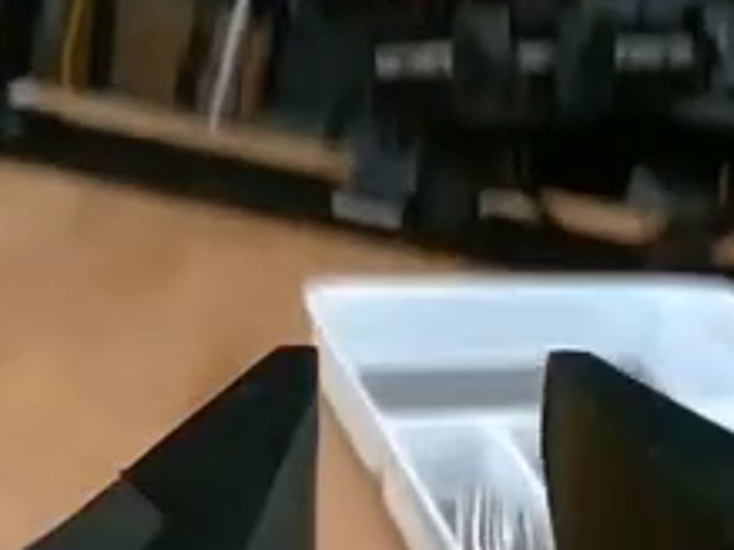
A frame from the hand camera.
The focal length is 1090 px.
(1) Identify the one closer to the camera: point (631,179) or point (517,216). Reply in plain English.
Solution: It's point (517,216).
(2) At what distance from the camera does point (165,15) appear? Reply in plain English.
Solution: It's roughly 3028 millimetres from the lens.
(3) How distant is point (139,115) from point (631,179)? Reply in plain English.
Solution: roughly 529 millimetres
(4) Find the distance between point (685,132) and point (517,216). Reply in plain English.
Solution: I get 388 millimetres.
